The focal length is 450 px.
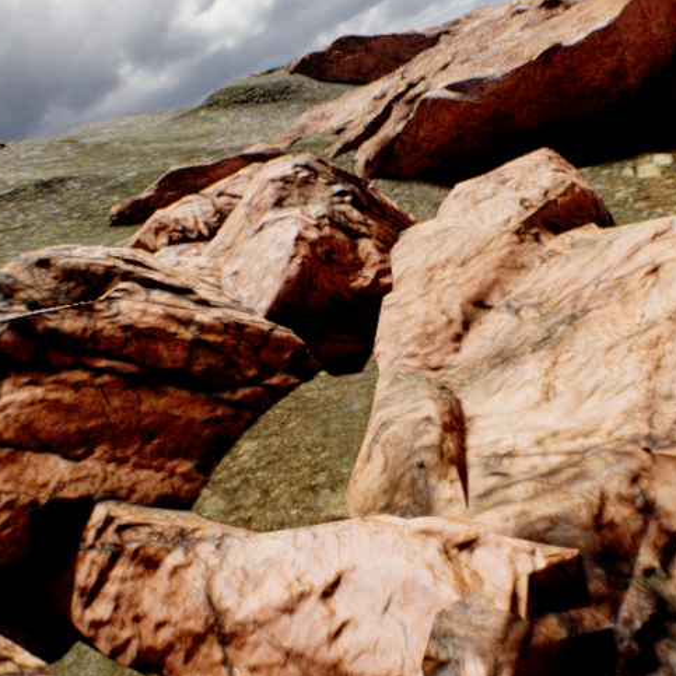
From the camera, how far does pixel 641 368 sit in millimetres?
12315

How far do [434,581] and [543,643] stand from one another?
247cm

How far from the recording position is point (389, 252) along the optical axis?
24.7 metres

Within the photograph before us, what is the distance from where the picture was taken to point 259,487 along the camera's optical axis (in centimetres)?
1554

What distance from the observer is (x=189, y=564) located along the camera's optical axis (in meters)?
12.5

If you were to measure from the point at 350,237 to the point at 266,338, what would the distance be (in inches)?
314

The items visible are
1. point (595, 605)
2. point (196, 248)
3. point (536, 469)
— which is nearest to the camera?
point (595, 605)

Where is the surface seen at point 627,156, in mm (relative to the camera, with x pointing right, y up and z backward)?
(22242, 13879, -33249)

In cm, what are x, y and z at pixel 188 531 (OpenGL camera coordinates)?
(-440, -579, -1348)

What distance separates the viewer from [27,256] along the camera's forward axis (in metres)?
20.4

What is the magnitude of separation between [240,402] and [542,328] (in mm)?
12131

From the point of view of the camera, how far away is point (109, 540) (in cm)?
1346

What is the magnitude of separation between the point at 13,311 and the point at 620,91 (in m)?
48.0

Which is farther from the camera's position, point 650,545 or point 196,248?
point 196,248

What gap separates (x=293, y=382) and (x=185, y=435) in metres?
4.81

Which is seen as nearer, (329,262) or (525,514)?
(525,514)

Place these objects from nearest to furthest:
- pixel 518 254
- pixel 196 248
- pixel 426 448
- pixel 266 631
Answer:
1. pixel 266 631
2. pixel 426 448
3. pixel 518 254
4. pixel 196 248

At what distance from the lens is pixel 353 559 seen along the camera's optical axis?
11.0 metres

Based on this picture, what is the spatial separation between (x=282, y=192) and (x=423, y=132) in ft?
54.4

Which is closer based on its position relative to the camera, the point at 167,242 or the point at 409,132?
the point at 167,242

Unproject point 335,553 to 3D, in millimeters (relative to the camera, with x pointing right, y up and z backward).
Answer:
(-42, -5653, -11416)

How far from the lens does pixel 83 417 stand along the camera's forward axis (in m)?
15.8

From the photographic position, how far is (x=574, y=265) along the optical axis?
725 inches
